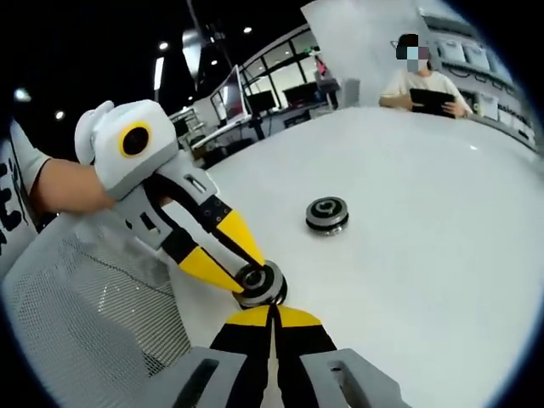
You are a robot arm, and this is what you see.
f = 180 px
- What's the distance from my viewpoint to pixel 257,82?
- 345.1 cm.
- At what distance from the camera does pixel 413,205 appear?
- 15.3 cm.
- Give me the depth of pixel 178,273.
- 19.5 cm.
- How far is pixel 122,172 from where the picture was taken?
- 9.4 cm.
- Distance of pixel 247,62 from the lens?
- 313.0 cm.
